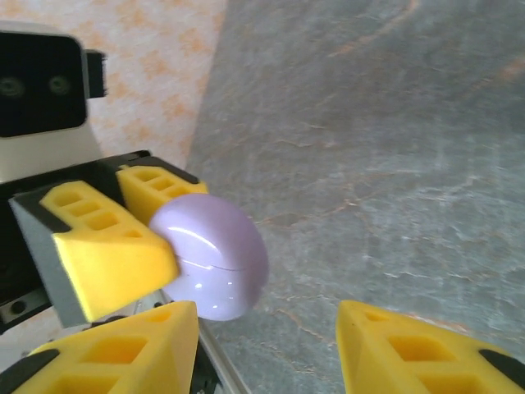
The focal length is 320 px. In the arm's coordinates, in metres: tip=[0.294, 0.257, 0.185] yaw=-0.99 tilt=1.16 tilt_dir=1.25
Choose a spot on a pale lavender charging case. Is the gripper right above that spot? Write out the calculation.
Pale lavender charging case: pixel (217, 245)
Where the gripper would land: (504, 312)
Gap right in the image ~ -0.010 m
Gap up in the image ~ 0.021 m
Image right, in the arm's axes = (cos(yaw), sin(yaw)) = (cos(-0.99), sin(-0.99)) = (0.549, -0.836)
Image up, in the arm's axes = (-sin(yaw), cos(yaw)) = (0.836, 0.549)
Move = gap right * image right + gap up * image up = -0.010 * (0.549, -0.836) + 0.021 * (0.836, 0.549) = (0.012, 0.020) m
New position = tip + move = (0.294, 0.257) + (0.012, 0.020) = (0.306, 0.277) m
Distance to move = sqrt(0.012**2 + 0.020**2) = 0.023 m
Lined up (within 0.02 m)? 0.023 >= 0.02, so no
